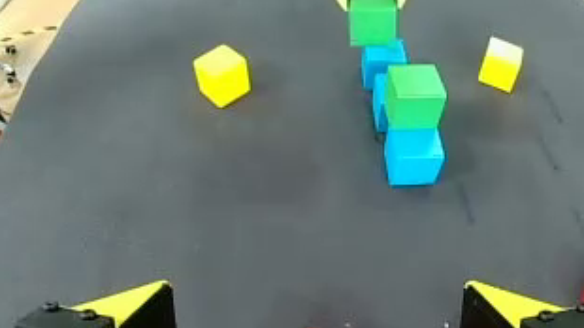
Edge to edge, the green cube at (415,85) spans 3.4 centimeters.
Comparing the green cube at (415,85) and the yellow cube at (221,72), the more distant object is the yellow cube.
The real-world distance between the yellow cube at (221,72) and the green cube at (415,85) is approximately 13.9 centimeters.
